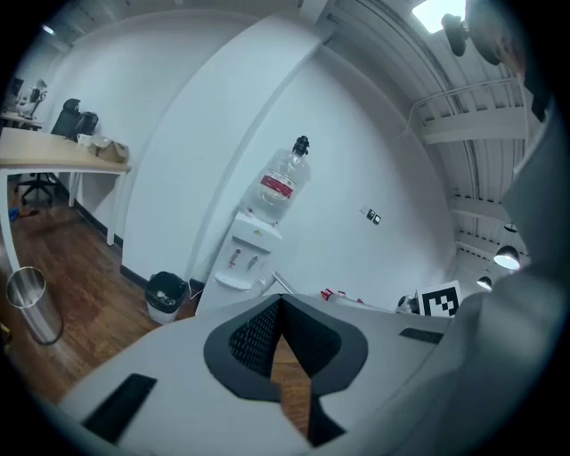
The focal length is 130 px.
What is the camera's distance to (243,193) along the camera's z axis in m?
0.96

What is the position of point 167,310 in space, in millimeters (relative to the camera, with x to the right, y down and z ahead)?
(-639, 488, 540)

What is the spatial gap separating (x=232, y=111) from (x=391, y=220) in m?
1.87

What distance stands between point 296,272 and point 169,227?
1055mm

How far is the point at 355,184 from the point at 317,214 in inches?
19.28

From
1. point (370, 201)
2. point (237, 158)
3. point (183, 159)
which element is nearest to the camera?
point (183, 159)

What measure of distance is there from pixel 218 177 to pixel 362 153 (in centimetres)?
128.5

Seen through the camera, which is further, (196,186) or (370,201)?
(370,201)

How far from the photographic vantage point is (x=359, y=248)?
4.313 ft

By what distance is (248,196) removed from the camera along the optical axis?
817 mm

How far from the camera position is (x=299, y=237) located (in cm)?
113.1

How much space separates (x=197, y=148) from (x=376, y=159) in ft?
5.14

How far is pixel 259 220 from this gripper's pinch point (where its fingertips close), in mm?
719

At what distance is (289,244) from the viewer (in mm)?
1125

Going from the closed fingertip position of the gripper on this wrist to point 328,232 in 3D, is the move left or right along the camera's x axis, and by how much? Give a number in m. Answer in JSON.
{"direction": "right", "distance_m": 0.417}

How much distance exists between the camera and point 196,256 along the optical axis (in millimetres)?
928

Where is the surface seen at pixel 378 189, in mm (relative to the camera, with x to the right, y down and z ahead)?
(1024, -368, 1223)

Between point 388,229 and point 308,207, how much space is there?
3.708ft

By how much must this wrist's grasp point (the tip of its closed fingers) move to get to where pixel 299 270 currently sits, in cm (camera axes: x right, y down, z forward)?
(16.0, 38.0, 109.4)

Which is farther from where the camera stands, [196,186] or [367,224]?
[367,224]

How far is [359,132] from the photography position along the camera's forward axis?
3.432 feet

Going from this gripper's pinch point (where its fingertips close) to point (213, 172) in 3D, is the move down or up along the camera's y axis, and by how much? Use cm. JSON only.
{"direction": "up", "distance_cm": 33.6}

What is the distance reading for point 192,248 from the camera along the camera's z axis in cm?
73.1

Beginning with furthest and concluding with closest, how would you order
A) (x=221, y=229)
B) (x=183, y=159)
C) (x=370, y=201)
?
1. (x=370, y=201)
2. (x=221, y=229)
3. (x=183, y=159)

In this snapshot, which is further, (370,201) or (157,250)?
(370,201)

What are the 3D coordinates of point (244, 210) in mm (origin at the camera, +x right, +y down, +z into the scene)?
(-237, -85, 837)

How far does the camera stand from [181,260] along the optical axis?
28.50 inches
